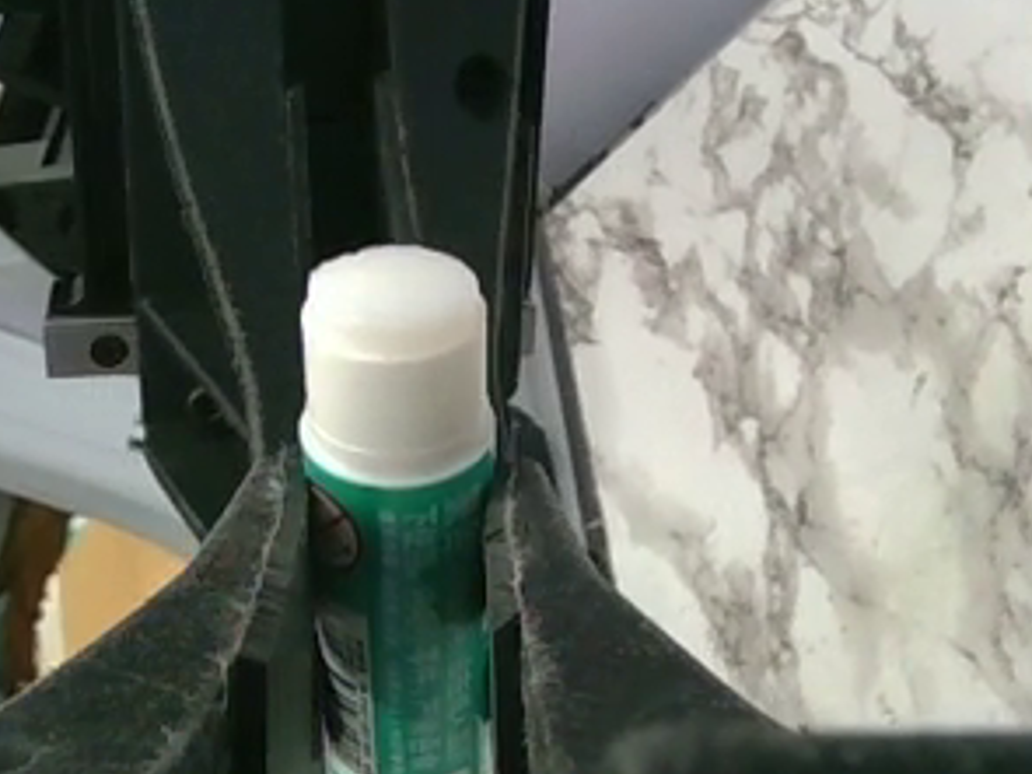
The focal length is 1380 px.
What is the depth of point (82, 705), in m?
0.08
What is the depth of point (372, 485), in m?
0.13
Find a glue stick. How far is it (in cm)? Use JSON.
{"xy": [400, 425], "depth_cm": 12.6}
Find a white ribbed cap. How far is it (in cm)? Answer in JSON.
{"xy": [390, 313], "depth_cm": 12.4}
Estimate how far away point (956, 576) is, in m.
0.47
